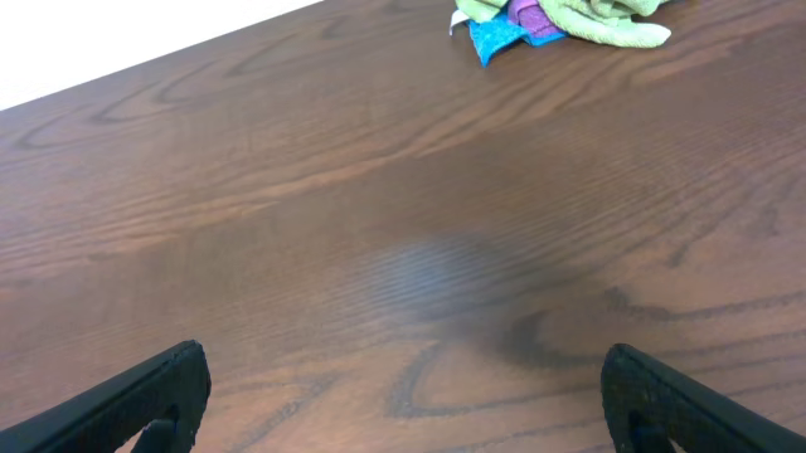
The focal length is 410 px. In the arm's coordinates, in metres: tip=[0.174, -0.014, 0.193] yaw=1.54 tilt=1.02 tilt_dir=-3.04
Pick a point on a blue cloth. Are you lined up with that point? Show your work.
Blue cloth: pixel (494, 33)
Where the gripper would land if lowered straight down: (467, 448)
Gap right in the picture ~ 0.066 m
Gap up in the picture ~ 0.397 m
Picture right, in the arm's axes = (cos(yaw), sin(yaw)) = (cos(1.54), sin(1.54)) = (0.031, 1.000)
Picture up, in the arm's axes = (-sin(yaw), cos(yaw)) = (-1.000, 0.031)
Move = gap right * picture right + gap up * picture up = 0.066 * (0.031, 1.000) + 0.397 * (-1.000, 0.031) = (-0.395, 0.078) m
Goal = tip + move = (0.174, -0.014) + (-0.395, 0.078) = (-0.221, 0.064) m
Length of the move = sqrt((-0.395)**2 + 0.078**2) = 0.403 m
Lined up (within 0.02 m)? 0.403 >= 0.02, so no
